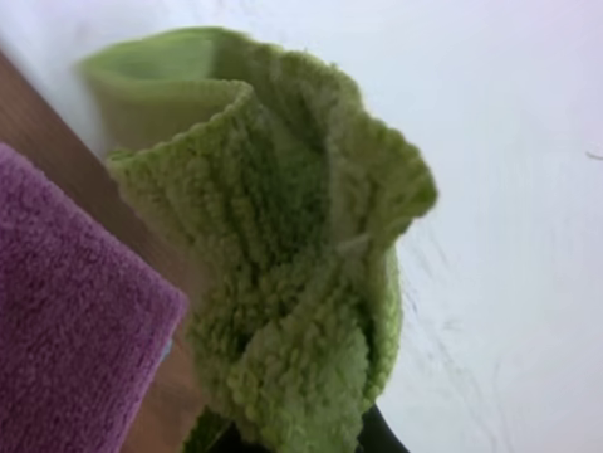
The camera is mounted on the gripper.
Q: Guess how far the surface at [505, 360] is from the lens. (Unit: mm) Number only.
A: 364
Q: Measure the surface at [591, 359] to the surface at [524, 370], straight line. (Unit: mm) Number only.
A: 53
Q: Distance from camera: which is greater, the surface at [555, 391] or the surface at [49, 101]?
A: surface at [555, 391]
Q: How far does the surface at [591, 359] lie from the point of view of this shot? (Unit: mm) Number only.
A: 338
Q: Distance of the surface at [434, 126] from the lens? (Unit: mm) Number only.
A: 289
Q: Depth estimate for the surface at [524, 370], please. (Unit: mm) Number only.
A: 364
